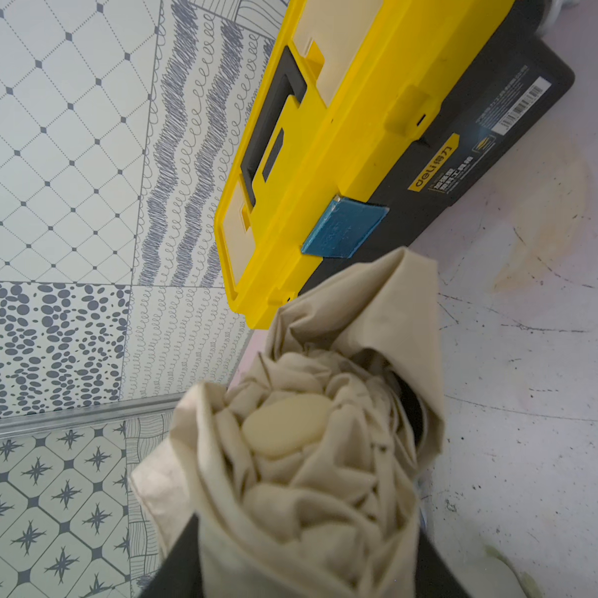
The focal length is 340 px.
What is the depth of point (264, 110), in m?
0.331
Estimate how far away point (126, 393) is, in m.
0.827
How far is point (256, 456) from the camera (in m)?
0.070
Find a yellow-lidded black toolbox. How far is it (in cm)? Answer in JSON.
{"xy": [340, 130], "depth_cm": 22.7}
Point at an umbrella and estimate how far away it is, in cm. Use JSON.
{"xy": [289, 466], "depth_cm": 6.7}
